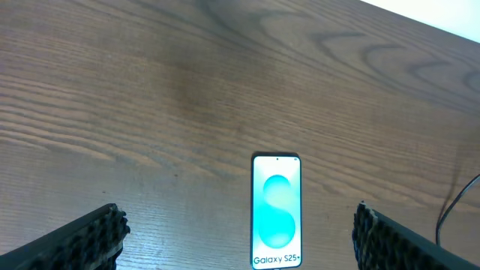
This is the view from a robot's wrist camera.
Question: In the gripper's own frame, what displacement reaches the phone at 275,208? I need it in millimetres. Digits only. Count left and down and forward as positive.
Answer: -48, 175, 195

